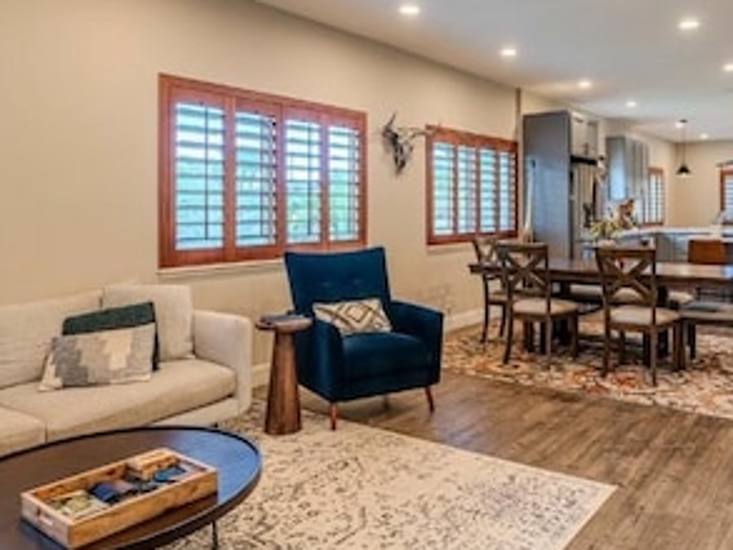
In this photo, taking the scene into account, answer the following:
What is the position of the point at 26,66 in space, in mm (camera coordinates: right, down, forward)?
(-1842, -1190, 3906)

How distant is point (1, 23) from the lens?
3792mm

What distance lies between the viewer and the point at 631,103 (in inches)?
352

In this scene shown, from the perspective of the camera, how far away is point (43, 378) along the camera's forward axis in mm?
3698

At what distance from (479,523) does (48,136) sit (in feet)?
10.3

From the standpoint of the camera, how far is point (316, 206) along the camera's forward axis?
18.4 feet

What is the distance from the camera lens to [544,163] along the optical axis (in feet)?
26.1

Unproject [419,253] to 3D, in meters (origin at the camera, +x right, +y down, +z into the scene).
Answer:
(0.58, -0.24, 6.65)

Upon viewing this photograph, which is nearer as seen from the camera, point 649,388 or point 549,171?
point 649,388

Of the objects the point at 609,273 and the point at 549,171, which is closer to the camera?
the point at 609,273

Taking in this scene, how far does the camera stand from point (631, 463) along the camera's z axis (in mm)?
3395

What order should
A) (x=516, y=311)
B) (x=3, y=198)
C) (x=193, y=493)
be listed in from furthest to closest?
1. (x=516, y=311)
2. (x=3, y=198)
3. (x=193, y=493)

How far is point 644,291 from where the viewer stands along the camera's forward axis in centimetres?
472

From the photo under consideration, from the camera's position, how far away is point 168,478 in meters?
2.41

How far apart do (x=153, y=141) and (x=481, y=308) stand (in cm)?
413

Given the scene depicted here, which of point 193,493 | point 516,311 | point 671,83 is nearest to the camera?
point 193,493

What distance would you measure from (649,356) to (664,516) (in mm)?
2456

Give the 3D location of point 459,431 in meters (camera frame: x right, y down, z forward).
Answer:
(0.59, 0.91, 4.02)

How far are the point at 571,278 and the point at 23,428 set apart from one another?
3.88 m

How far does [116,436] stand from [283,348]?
1.22 m

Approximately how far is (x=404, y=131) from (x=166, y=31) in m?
2.51

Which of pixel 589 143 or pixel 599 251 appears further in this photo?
pixel 589 143

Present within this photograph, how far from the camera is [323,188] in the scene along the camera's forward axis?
566cm
